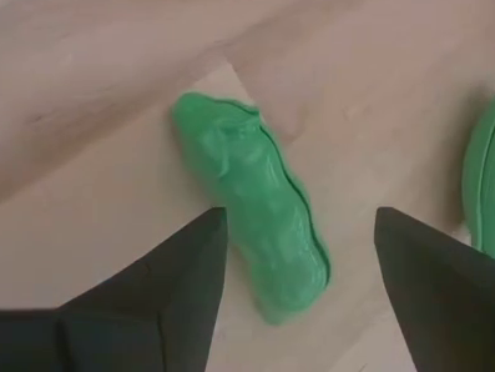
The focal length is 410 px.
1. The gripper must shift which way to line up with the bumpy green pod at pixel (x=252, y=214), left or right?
Horizontally, the bumpy green pod at pixel (x=252, y=214) is offset from the gripper to the left.
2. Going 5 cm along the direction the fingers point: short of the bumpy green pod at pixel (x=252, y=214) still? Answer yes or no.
no
